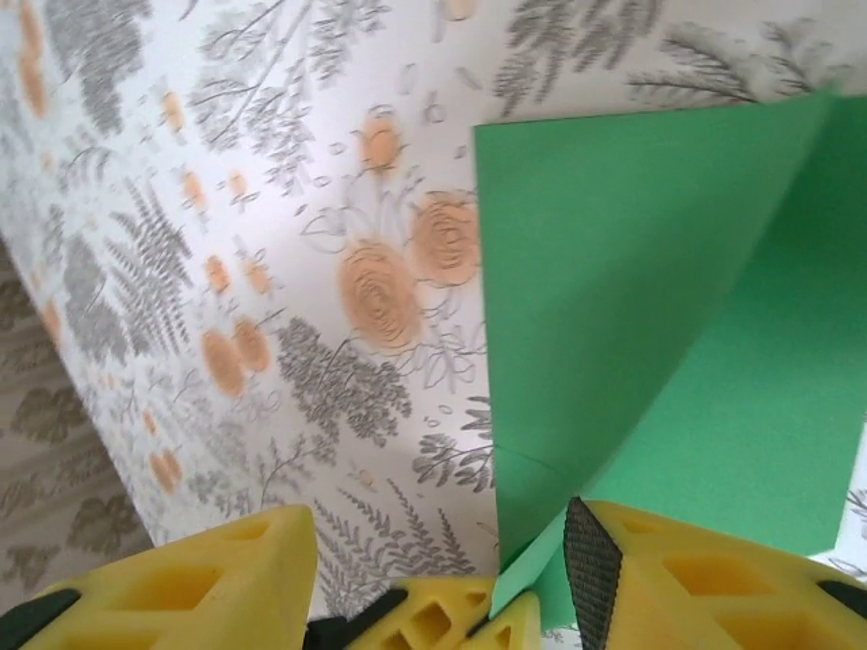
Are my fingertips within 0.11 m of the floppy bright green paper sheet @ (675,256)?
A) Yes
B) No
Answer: A) Yes
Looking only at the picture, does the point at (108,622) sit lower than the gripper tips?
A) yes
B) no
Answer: A) yes
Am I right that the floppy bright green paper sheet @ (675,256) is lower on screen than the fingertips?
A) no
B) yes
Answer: A) no
